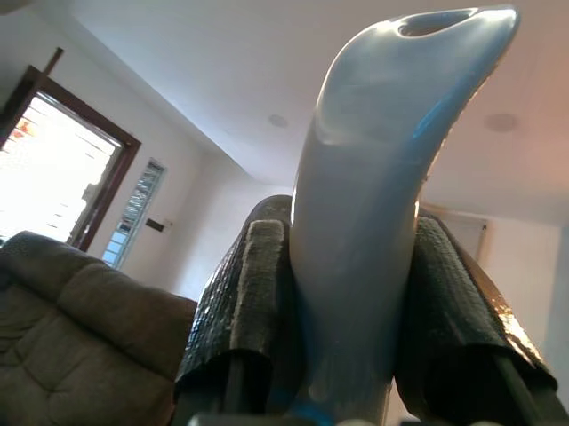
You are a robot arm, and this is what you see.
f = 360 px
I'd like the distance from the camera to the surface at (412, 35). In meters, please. Its depth is about 0.070 meters.
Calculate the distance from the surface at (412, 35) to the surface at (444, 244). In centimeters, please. 4.1 centimeters or so.
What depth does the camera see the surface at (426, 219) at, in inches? 2.7 inches from the camera.
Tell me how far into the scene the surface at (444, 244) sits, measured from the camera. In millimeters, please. Its depth is about 62 millimeters.
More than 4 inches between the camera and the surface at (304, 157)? Nope.
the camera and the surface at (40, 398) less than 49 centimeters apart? Nope.
